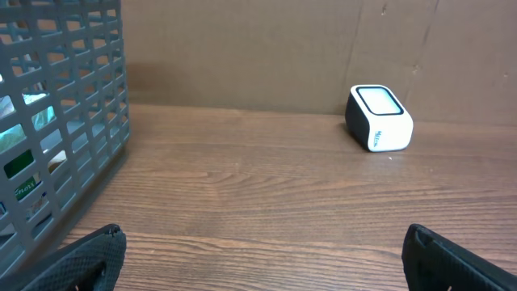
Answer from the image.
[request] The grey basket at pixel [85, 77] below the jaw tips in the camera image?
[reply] No.
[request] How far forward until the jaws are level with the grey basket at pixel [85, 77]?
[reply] Approximately 0.209 meters.
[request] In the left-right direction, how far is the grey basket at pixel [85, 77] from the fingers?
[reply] Best guess: 0.185 meters left.
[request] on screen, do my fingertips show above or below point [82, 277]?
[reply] In the picture, the fingertips are above point [82, 277].
